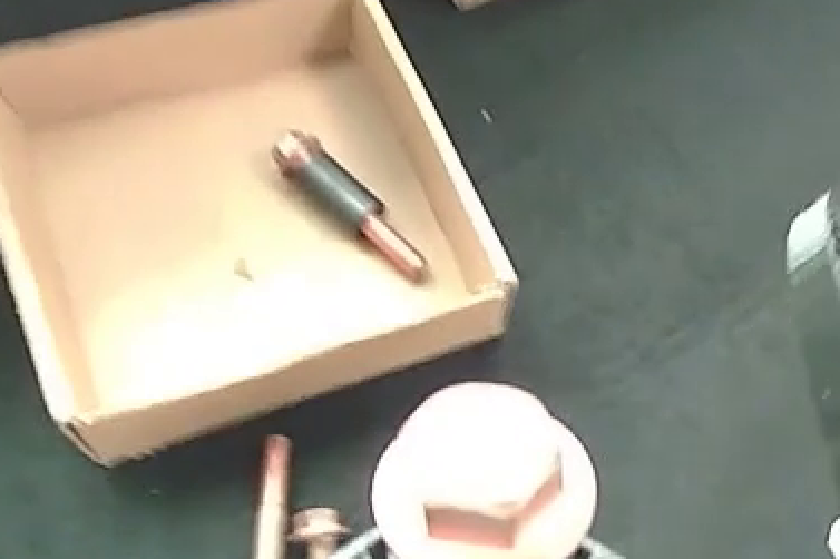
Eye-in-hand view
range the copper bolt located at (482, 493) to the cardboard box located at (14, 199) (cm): 34.0
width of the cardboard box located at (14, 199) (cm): 16.6
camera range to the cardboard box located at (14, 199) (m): 0.368
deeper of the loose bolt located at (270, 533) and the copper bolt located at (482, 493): loose bolt
